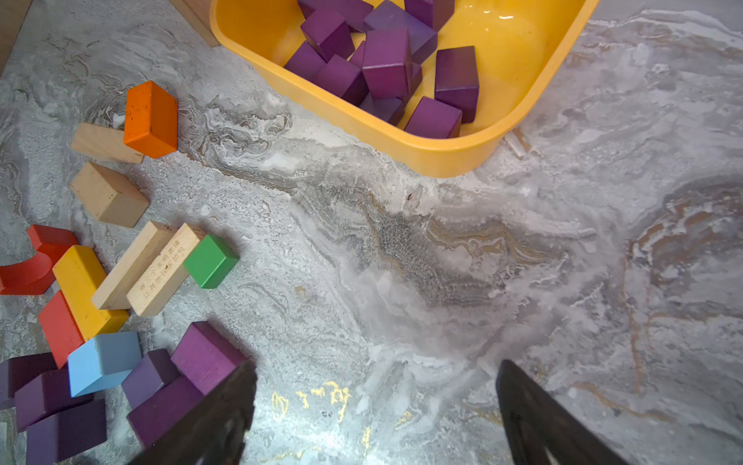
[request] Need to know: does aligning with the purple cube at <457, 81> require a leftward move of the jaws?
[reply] nope
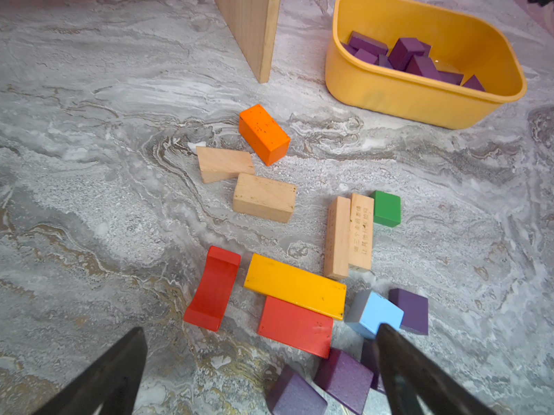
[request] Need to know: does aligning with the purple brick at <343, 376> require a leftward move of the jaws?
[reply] nope
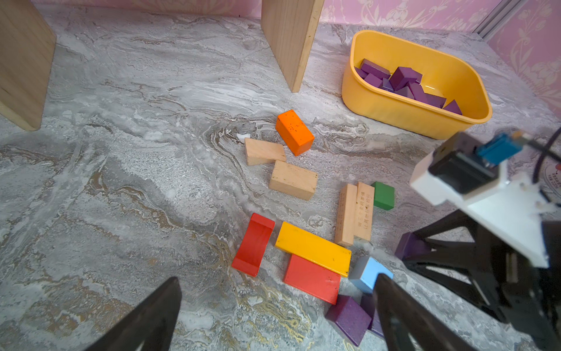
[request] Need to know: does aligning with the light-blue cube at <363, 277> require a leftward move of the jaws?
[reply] nope
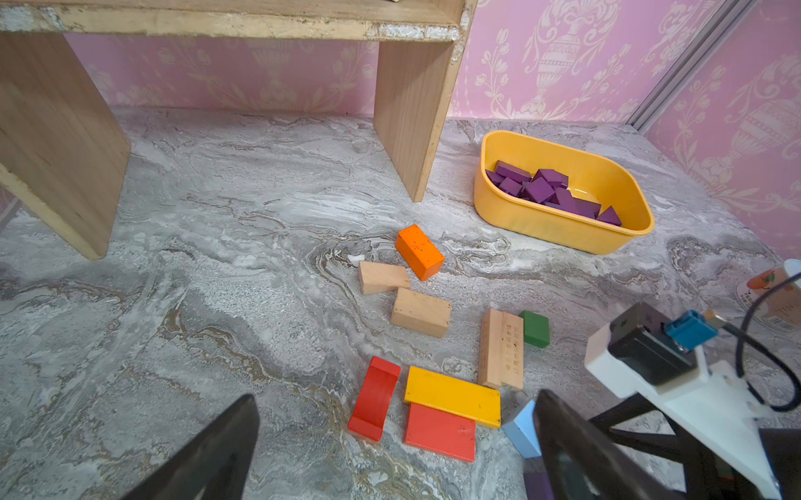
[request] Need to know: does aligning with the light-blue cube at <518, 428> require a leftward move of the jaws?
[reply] nope
